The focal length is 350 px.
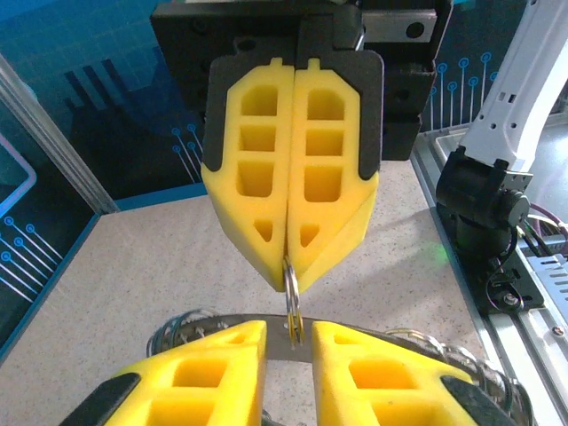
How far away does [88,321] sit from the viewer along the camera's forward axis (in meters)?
0.569

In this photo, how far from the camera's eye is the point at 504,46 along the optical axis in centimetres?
58.4

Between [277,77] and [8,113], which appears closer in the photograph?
[277,77]

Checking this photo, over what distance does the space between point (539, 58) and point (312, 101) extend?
0.332 m

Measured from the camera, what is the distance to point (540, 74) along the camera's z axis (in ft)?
1.049

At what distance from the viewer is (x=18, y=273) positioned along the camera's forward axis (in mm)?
645

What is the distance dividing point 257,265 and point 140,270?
0.597m

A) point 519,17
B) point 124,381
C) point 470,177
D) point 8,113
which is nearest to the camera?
point 124,381

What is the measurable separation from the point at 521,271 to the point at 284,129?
1.444 feet

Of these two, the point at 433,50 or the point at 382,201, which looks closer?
the point at 433,50

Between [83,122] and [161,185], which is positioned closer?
[83,122]

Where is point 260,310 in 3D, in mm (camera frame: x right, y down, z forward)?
(-33, 139, 493)

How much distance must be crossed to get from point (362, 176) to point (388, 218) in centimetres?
48.4

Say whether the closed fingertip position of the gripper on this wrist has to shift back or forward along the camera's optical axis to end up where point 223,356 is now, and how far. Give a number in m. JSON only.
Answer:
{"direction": "back", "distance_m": 0.021}

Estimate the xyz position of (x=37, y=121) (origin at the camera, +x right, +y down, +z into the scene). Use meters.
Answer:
(-0.508, -0.188, 0.705)

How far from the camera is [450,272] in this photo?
1.482 ft

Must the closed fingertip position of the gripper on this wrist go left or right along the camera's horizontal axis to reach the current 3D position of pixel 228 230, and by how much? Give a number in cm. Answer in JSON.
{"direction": "left", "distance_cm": 1.8}

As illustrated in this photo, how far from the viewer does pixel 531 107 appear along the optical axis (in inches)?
12.96

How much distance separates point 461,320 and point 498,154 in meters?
0.193

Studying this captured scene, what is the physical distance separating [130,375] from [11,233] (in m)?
0.758

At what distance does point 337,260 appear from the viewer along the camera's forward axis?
4.03 inches

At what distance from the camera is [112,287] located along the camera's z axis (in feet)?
2.021

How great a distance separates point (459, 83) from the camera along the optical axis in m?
0.628

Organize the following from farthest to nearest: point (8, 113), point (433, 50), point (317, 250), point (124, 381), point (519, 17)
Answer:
1. point (8, 113)
2. point (519, 17)
3. point (433, 50)
4. point (317, 250)
5. point (124, 381)

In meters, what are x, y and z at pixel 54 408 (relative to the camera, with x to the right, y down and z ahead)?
(-0.312, 0.266, 0.464)

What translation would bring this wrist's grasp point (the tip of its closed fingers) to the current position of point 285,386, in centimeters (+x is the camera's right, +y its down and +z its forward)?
(0.0, 17.0, 31.0)

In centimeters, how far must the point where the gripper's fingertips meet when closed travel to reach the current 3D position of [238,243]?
3.0
